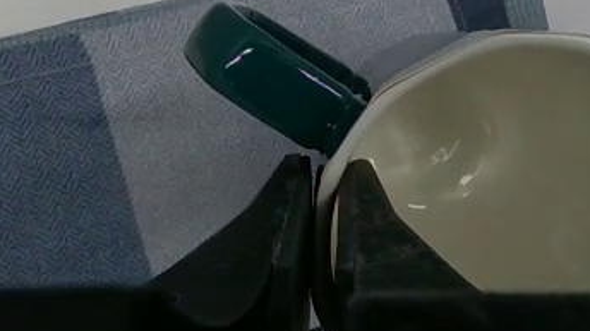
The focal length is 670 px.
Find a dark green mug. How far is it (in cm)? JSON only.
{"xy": [271, 72], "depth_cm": 13.2}
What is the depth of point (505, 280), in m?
0.169
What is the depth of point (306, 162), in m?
0.138
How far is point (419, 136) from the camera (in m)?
0.176
